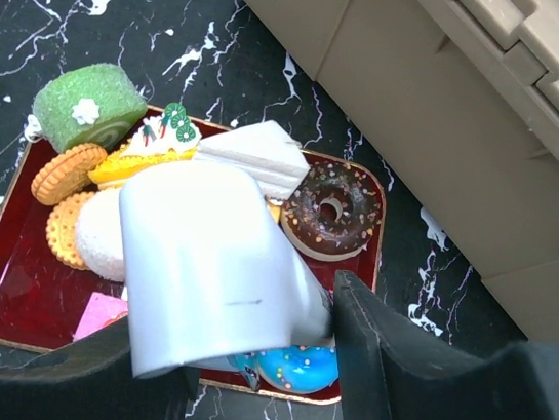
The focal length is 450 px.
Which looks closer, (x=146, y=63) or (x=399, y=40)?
(x=399, y=40)

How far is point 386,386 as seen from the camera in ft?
0.22

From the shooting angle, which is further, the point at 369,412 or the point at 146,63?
the point at 146,63

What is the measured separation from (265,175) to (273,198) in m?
0.02

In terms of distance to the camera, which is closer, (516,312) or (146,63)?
(516,312)

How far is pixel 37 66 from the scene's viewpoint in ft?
1.06

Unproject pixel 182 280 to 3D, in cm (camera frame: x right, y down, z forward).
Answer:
(-1.8, 1.3, 8.3)

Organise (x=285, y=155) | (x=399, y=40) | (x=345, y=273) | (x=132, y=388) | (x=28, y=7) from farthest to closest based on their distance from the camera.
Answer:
(x=28, y=7)
(x=285, y=155)
(x=399, y=40)
(x=345, y=273)
(x=132, y=388)

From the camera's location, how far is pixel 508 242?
0.28 metres

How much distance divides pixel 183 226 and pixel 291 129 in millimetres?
272

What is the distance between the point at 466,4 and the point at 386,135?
13.8cm

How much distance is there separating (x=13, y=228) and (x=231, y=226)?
241 millimetres

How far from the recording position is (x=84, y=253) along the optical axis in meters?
0.26

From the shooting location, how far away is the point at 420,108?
0.28m

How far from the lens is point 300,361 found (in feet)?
0.84

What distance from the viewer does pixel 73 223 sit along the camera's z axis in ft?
0.91

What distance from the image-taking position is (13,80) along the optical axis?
1.039ft

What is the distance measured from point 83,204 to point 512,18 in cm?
23.9

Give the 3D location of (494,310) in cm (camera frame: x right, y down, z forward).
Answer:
(16.6, 7.7, 33.4)

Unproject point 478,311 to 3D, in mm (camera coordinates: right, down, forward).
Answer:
(152, 78, 331)

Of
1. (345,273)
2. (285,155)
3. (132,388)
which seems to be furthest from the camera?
(285,155)

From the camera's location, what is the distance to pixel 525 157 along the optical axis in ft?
0.75

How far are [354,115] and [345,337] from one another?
253 millimetres
